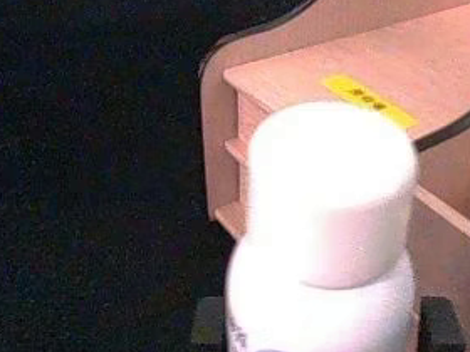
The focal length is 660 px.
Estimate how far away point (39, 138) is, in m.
0.394
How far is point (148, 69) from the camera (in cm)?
47.8
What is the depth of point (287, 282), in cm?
13.6
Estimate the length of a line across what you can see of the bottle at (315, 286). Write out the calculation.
True size: about 4.4 cm
Edges: (227, 284), (413, 289)
Size in the image = sqrt((413 - 227)^2 + (289 - 284)^2) = 186 px
